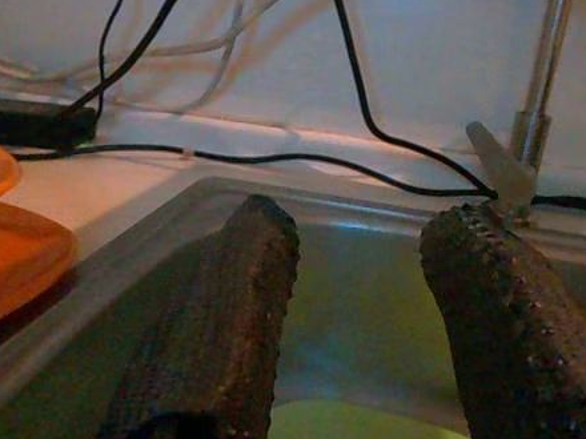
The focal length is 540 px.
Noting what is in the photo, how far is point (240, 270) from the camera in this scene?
7.5 cm

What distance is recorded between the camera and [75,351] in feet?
0.823

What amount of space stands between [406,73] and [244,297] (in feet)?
1.278

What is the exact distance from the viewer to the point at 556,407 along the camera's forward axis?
60mm

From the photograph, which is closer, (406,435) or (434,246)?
(434,246)

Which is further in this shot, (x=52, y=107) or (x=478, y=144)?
(x=52, y=107)

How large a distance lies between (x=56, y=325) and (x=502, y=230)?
22.4cm

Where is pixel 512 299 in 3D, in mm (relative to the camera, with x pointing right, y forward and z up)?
(30, 71, -11)

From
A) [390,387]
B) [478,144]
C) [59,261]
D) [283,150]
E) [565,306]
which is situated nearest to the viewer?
[565,306]

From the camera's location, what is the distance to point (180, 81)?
0.483m

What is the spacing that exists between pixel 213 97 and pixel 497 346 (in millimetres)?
443

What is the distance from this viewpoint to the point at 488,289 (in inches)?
3.02

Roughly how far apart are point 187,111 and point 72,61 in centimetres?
11.6

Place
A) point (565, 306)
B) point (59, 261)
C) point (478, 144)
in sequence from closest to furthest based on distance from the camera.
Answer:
1. point (565, 306)
2. point (59, 261)
3. point (478, 144)

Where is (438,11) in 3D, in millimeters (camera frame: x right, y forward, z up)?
(114, 399, 164)

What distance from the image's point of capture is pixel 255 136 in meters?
0.482

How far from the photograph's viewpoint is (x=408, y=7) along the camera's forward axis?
0.404 m

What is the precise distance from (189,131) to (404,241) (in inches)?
8.96

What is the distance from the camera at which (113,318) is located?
0.279 metres

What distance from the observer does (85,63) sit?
0.489 metres

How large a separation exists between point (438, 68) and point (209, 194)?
0.688 feet

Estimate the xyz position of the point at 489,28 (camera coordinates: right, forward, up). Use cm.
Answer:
(15.3, 39.5, 14.9)

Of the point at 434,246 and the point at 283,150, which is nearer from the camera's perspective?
the point at 434,246
